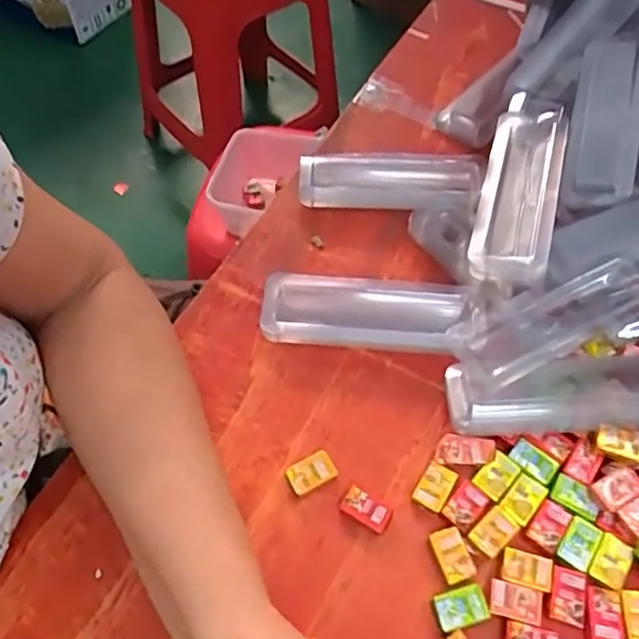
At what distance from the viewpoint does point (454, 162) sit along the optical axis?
45.3 cm

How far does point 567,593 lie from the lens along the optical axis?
307mm

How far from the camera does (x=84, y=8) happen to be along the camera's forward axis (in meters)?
1.387

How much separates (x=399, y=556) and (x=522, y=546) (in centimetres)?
6.5

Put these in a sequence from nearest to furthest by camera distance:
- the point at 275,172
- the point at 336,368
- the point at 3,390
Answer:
1. the point at 3,390
2. the point at 336,368
3. the point at 275,172

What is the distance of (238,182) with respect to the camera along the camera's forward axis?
2.727 ft

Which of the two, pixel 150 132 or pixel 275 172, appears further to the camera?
pixel 150 132

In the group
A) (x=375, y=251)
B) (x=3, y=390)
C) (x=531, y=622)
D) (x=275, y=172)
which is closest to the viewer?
(x=3, y=390)

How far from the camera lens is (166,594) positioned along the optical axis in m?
0.259

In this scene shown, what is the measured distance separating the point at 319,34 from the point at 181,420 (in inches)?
38.51

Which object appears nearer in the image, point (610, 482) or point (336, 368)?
point (610, 482)

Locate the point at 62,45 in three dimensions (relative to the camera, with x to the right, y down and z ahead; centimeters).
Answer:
(-60.4, -64.3, 142.2)

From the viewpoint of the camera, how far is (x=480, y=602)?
0.996 feet

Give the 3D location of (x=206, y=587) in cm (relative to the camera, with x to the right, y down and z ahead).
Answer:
(-4.7, 11.1, 25.0)

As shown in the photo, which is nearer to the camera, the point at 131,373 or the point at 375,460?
the point at 131,373

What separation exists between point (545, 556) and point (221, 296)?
0.248 metres

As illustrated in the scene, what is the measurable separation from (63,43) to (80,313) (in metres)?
1.375

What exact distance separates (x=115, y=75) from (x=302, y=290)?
1.254 metres

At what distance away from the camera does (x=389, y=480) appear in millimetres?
343

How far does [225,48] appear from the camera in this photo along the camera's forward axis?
98.7cm

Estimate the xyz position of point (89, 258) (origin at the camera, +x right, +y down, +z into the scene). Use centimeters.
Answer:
(-12.0, -3.2, 31.6)

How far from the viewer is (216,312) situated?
0.402 meters

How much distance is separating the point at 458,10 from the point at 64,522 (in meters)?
0.649
